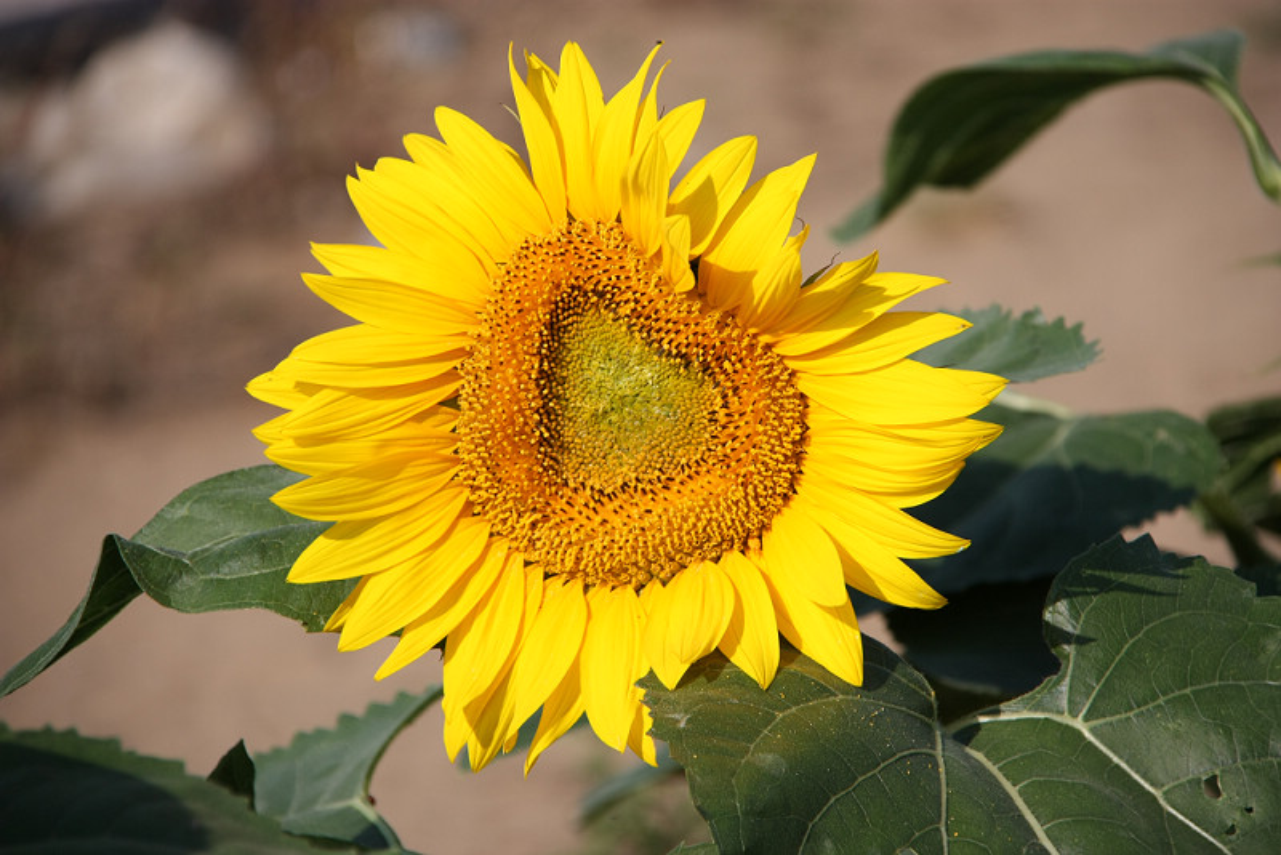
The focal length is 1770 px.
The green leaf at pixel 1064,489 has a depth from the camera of 60.5 cm.
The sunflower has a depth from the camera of 49.2 cm.
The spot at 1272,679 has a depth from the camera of 45.1 cm.
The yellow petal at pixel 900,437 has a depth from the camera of 46.0 cm.
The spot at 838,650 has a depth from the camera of 44.9 cm.
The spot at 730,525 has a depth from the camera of 47.7 cm.
